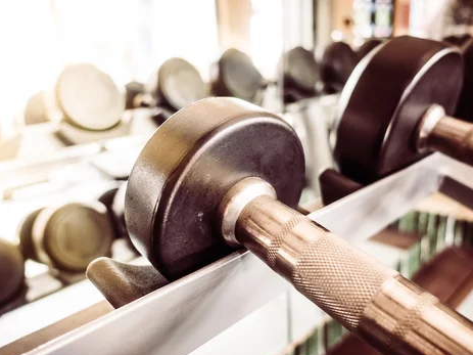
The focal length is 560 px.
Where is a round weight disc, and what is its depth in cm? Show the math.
Position in the image: (205, 178)
Opposite edges: (134, 243), (273, 115)
Size in pixels = sqrt((273 - 134)**2 + (243 - 115)**2) = 189 px
Real size ~ 15.6 cm
Depth = focal length * real size / size in pixels = 560 * 15.6 / 189 = 46.2 cm
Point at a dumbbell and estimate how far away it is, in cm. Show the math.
Position in the image: (67, 235)
Opposite edges: (20, 240), (113, 230)
Size in pixels = sqrt((113 - 20)**2 + (240 - 230)**2) = 94 px
Real size ~ 15.5 cm
Depth = focal length * real size / size in pixels = 560 * 15.5 / 94 = 92.3 cm
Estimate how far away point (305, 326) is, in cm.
123.6
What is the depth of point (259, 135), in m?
0.481
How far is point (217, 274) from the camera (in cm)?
46.3
